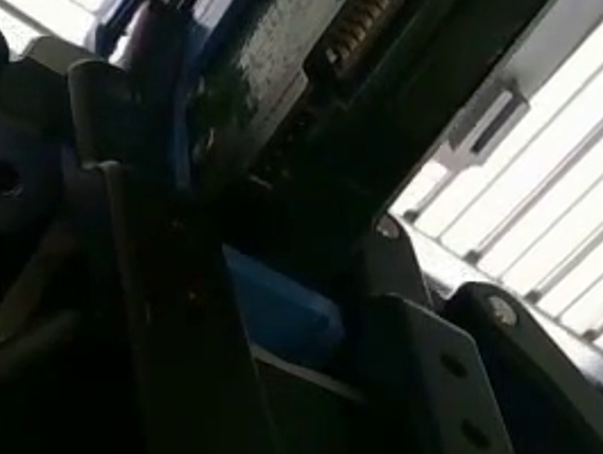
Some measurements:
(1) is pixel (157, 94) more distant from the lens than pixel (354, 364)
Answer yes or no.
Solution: yes
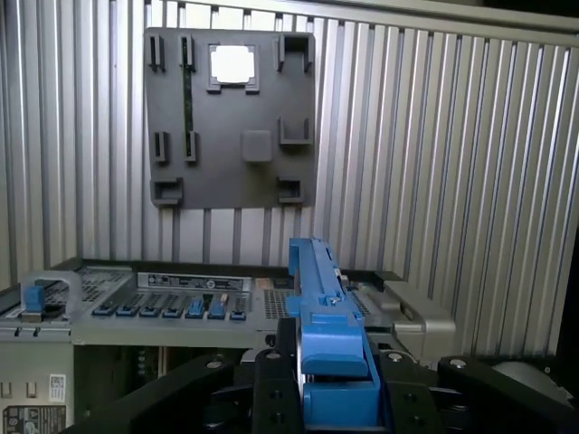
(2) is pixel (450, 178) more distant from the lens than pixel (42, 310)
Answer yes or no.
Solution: yes
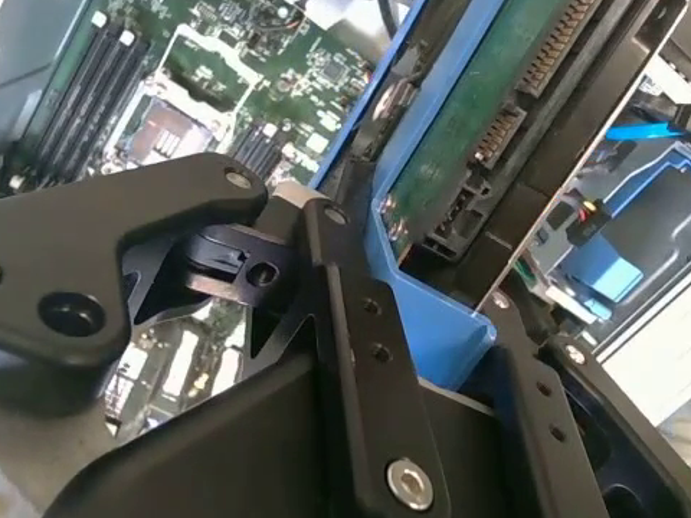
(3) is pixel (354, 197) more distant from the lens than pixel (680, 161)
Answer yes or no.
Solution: no
